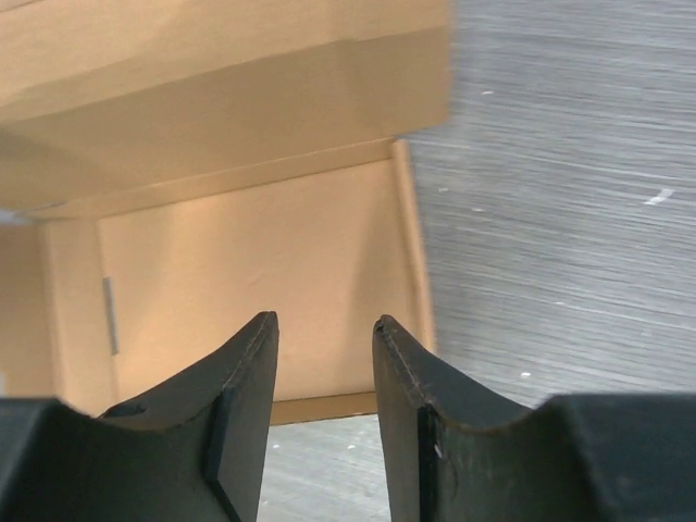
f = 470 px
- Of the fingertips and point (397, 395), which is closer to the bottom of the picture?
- point (397, 395)
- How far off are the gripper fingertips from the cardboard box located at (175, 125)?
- approx. 101 millimetres
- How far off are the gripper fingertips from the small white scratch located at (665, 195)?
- approx. 198 millimetres
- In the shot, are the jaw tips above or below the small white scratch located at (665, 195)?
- below
